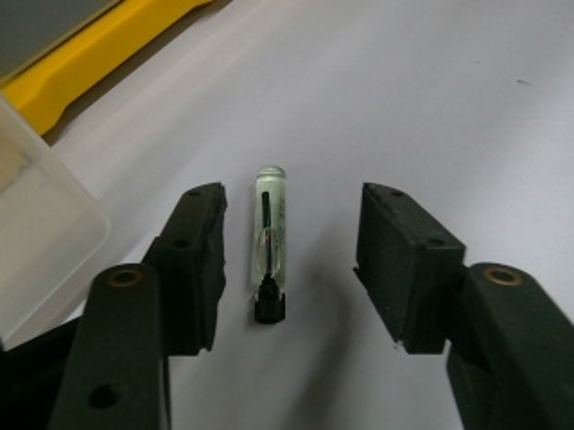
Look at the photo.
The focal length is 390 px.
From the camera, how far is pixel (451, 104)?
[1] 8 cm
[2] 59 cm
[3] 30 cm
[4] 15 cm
4

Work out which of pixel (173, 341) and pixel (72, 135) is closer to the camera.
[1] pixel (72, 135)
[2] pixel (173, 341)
2

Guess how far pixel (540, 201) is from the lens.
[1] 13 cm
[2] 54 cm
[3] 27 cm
1

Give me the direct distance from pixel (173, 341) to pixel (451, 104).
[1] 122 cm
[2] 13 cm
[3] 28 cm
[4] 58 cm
2

